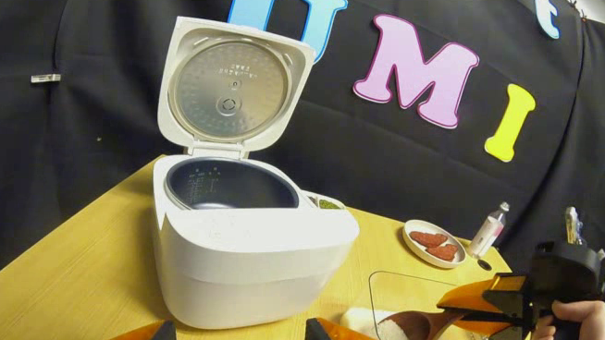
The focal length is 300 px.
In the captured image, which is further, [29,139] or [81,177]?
[81,177]

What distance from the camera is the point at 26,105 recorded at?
555mm

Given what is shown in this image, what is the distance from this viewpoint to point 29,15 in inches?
16.89

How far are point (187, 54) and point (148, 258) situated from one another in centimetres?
37.7

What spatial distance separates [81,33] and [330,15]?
739 mm

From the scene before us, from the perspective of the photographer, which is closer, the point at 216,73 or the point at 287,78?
the point at 216,73

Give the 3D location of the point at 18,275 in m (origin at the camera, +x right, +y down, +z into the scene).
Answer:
(-0.406, 0.173, 0.253)

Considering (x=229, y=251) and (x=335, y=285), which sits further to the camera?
(x=335, y=285)

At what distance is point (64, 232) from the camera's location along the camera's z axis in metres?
0.38

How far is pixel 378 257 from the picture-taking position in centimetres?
63.6

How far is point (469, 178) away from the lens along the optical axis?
2.984 feet

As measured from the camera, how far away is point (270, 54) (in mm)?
448

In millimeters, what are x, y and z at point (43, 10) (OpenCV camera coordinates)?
(-678, -556, 471)

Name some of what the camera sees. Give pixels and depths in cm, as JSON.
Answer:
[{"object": "open rice cooker", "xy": [237, 261], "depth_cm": 25.4}]

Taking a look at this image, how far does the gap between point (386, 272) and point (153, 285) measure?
460mm

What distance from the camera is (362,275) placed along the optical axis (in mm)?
553

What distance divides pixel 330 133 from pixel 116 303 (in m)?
0.72

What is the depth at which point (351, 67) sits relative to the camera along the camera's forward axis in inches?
30.75
